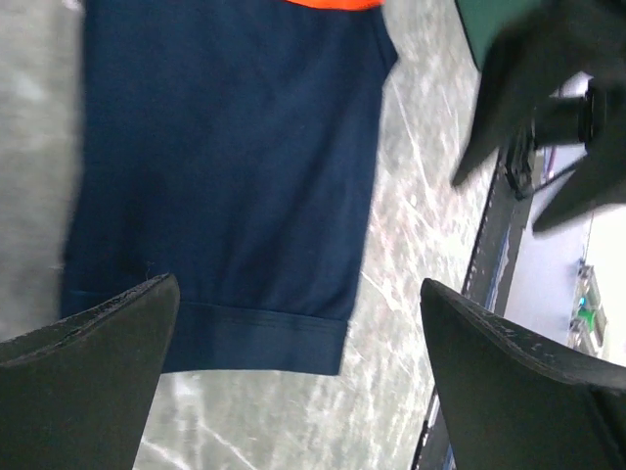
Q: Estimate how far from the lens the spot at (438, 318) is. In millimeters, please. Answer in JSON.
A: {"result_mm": 126}
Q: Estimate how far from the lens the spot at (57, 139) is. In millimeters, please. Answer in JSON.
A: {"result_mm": 158}
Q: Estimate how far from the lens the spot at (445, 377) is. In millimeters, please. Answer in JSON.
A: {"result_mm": 119}
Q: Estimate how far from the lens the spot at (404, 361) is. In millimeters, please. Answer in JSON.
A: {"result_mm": 354}
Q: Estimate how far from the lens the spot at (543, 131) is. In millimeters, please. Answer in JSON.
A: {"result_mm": 536}
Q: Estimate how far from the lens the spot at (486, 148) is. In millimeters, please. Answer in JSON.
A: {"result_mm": 203}
